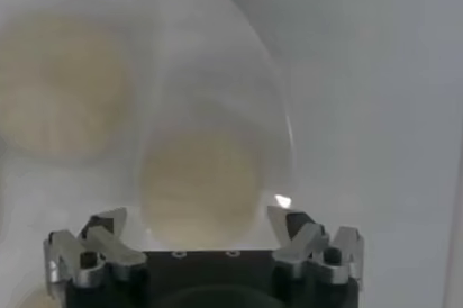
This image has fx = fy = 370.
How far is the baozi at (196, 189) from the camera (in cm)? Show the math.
Physical size ~ 8.3 cm
Edges: (142, 189), (260, 189)
Size in pixels = 260 - 142 = 118 px
Depth = focal length * physical size / size in pixels = 370 * 8.3 / 118 = 26.0 cm
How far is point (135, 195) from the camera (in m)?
0.262
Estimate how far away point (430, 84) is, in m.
0.317
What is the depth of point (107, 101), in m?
0.229
